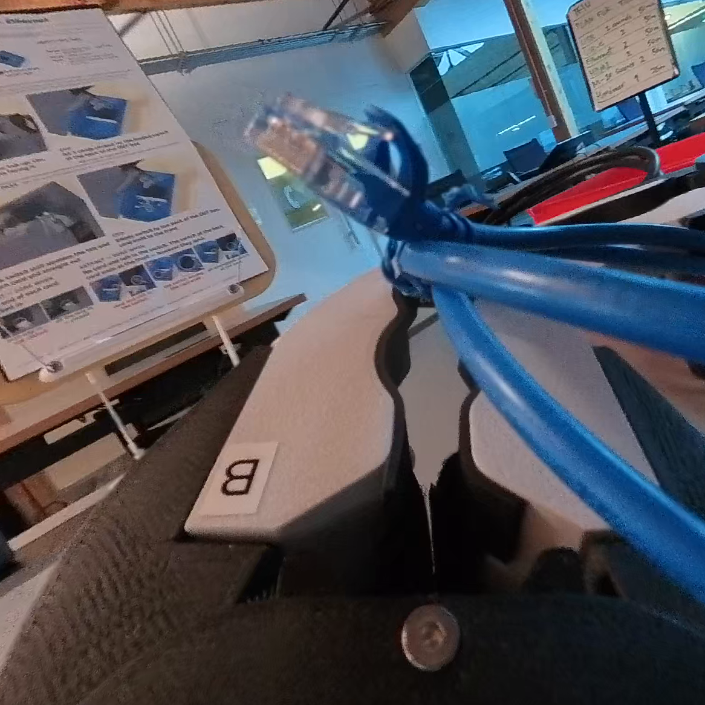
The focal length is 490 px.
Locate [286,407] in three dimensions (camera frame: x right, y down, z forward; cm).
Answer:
(-1.0, 0.9, 8.6)

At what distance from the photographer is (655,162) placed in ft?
0.821

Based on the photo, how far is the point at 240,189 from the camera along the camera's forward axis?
496.5 cm

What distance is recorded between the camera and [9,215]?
1.901ft

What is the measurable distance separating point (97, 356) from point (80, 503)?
0.721 ft

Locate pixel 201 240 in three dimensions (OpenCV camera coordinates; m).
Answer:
(-0.180, -0.145, 0.639)

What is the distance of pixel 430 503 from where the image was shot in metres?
0.260

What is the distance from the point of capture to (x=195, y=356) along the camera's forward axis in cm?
187.8

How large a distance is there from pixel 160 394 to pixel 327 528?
1931 mm

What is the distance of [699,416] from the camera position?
233 millimetres

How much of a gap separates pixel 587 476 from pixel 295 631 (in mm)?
41

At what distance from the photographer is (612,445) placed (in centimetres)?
7.1

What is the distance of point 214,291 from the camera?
0.630m

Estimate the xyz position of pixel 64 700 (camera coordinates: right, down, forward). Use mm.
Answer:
(-27, 34, 58)

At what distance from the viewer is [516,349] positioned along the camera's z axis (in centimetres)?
9.0
